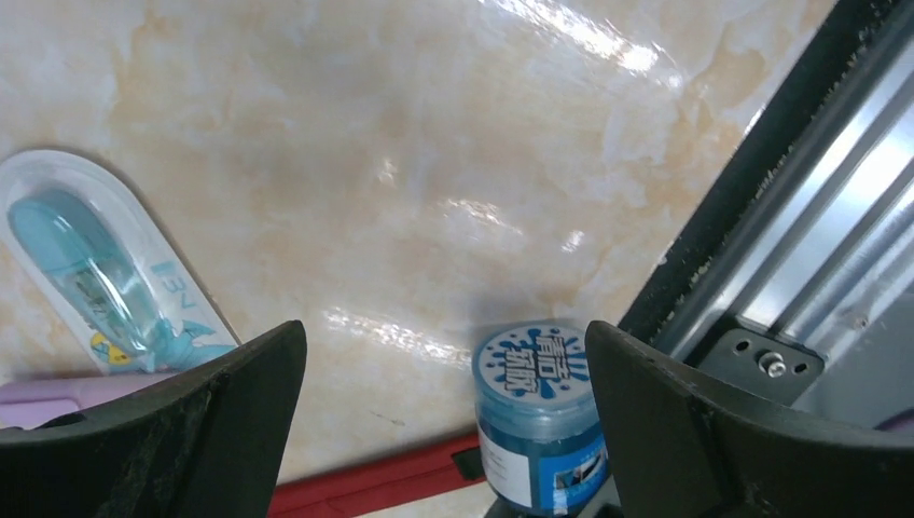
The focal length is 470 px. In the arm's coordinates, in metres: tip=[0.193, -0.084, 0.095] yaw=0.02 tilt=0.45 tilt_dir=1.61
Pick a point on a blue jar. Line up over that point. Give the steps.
Blue jar: at (539, 416)
Spot straight below the gripper: (449, 233)
Offset right in the picture ≈ 0.040 m
Offset up in the picture ≈ -0.063 m
Picture right, in the arm's axes = (cos(yaw), sin(yaw)) = (cos(0.02), sin(0.02)) = (1.000, 0.020)
Picture up, in the arm's axes = (-sin(yaw), cos(yaw)) = (-0.020, 1.000)
Move = offset right × picture right + offset up × picture up = 0.040 × (1.000, 0.020) + (-0.063) × (-0.020, 1.000) = (0.041, -0.062) m
New position = tip + move = (0.193, -0.084) + (0.041, -0.062) = (0.234, -0.146) m
Length of the move = √(0.041² + (-0.062)²) = 0.074 m
Lined up to begin with (within 0.02 m)? 0.074 ≥ 0.02, so no
